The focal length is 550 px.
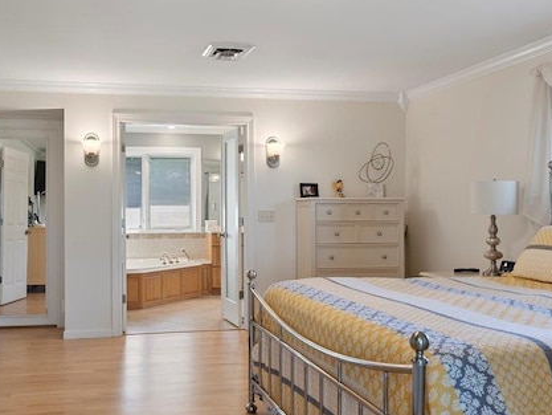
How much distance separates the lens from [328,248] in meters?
5.23

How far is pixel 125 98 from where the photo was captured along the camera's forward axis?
5208 millimetres

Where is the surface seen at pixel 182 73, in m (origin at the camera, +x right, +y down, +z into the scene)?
(-0.84, -1.19, 4.81)

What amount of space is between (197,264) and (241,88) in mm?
3295

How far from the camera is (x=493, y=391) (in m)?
1.67

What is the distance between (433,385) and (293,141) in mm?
4250

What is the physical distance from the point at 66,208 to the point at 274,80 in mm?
2306

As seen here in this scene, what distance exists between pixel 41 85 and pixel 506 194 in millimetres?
4058

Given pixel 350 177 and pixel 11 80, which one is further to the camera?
pixel 350 177

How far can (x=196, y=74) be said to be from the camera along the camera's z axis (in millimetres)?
4882

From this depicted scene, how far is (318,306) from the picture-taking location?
2.54 m

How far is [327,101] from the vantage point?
577 centimetres

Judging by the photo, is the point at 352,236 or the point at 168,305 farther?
the point at 168,305

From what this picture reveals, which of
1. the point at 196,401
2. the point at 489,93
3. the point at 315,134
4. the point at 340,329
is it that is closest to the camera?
the point at 340,329

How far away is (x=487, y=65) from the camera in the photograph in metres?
4.71

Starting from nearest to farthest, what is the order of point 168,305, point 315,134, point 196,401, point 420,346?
point 420,346
point 196,401
point 315,134
point 168,305

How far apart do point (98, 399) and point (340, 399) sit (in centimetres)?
194

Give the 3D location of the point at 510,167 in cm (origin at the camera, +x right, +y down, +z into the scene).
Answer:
(182, -31, 453)

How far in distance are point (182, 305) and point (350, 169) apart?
9.43 ft

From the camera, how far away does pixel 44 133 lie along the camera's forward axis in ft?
18.2

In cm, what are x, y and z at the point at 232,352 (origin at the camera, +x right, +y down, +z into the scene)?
(-38, 123, 465)

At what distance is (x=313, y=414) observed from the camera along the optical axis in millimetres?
2445

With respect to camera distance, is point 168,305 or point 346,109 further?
point 168,305
